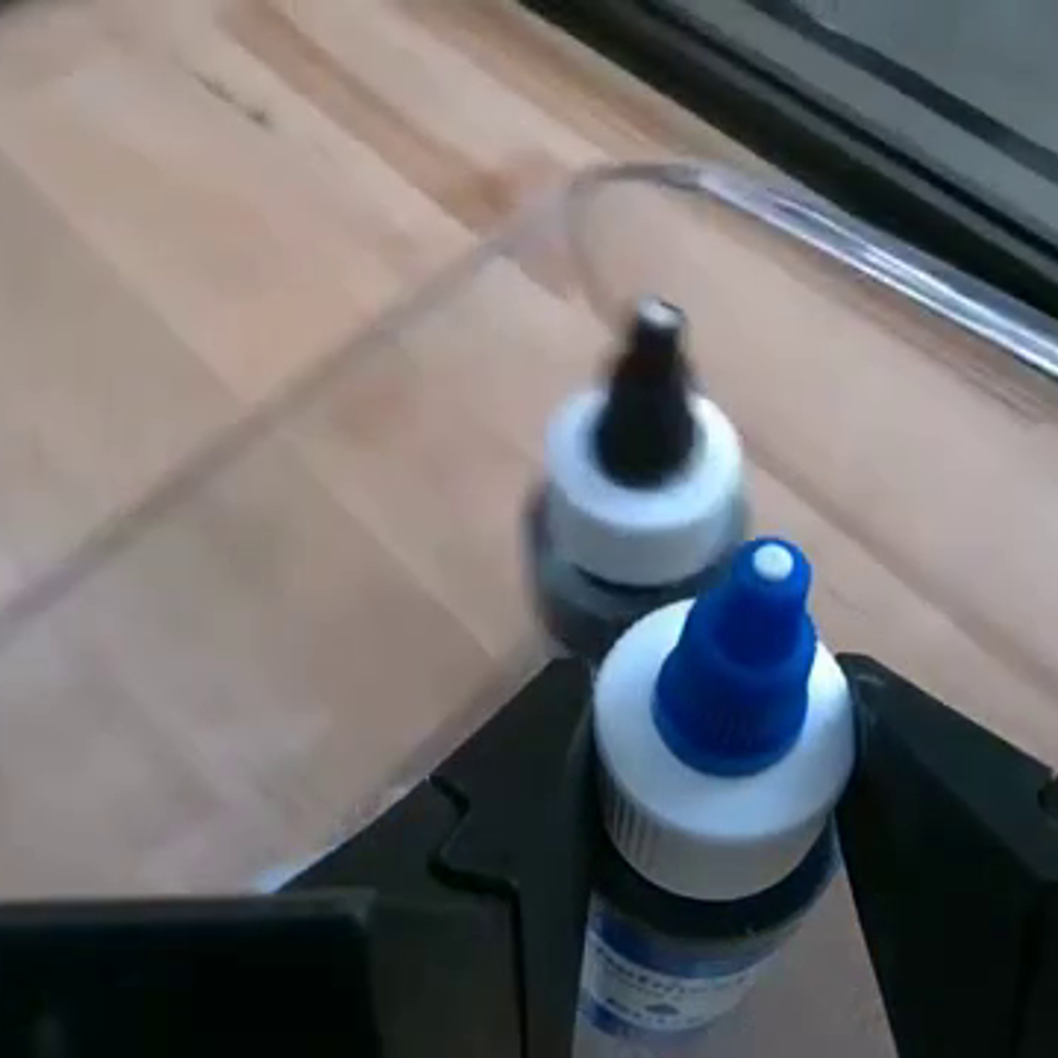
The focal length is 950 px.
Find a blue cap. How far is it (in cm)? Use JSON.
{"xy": [736, 674], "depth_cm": 8.2}
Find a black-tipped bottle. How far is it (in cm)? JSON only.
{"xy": [636, 518], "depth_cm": 12.6}
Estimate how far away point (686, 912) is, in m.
0.100
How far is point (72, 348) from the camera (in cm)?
26.4
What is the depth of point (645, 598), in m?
0.139
